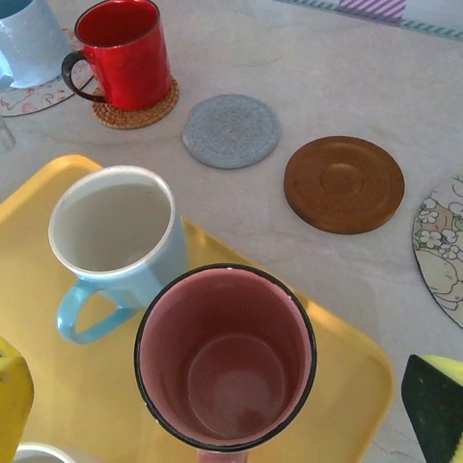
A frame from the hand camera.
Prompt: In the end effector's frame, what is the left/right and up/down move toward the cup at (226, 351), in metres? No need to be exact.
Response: 0.01 m to the right / 0.13 m down

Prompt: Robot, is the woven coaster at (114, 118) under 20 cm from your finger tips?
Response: No

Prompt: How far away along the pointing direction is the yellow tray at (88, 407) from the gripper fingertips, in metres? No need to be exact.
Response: 0.13 m

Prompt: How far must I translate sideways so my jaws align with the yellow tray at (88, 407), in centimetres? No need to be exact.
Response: 9 cm to the left

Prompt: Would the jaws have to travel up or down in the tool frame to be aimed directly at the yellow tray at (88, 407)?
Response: Down

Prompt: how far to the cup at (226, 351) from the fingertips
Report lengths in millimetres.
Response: 202 mm

